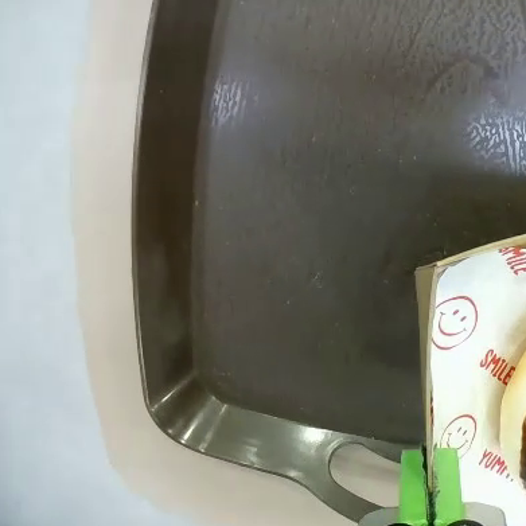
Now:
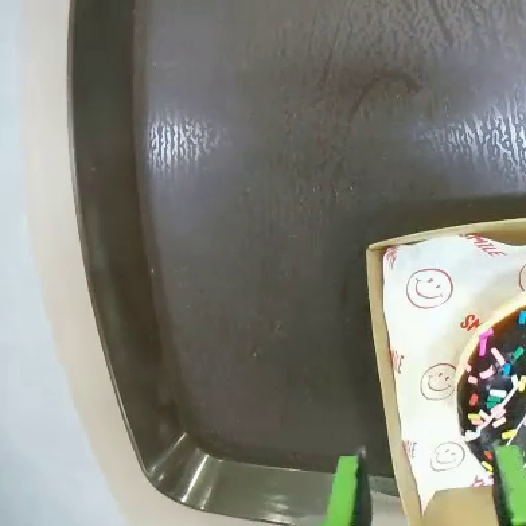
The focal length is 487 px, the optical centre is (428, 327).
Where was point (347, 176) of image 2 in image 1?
[413, 144]
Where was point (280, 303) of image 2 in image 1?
[322, 254]
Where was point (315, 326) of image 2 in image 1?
[353, 282]
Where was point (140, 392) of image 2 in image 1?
[161, 322]
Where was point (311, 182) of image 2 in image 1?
[377, 143]
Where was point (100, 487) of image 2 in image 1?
[90, 419]
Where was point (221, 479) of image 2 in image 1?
[223, 424]
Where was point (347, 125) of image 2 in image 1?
[422, 97]
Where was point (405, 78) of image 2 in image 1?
[484, 64]
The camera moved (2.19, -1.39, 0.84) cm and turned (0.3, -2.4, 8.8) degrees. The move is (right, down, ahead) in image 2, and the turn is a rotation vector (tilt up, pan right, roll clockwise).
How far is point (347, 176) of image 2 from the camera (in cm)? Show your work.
Same point in image 1: (413, 144)
Lens distortion: too large to triangulate
Estimated depth ≈ 18.2 cm
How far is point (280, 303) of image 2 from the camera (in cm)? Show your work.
Same point in image 1: (322, 254)
Lens distortion: small
Corrected for the turn = (322, 254) rotated by (-0.3, 2.4, -8.8) degrees = (334, 273)
Parallax in x = 334 - 280 = 54 px
Pixels from centre = 334 - 428 = -94 px
Depth = (focal length × move right - pixels from centre × move ahead) / parallax = (487 × 2.19 - (-94) × 0.84) / 54 = (1066.53 - (-78.96)) / 54 = 1145.49 / 54 = 21.2 cm
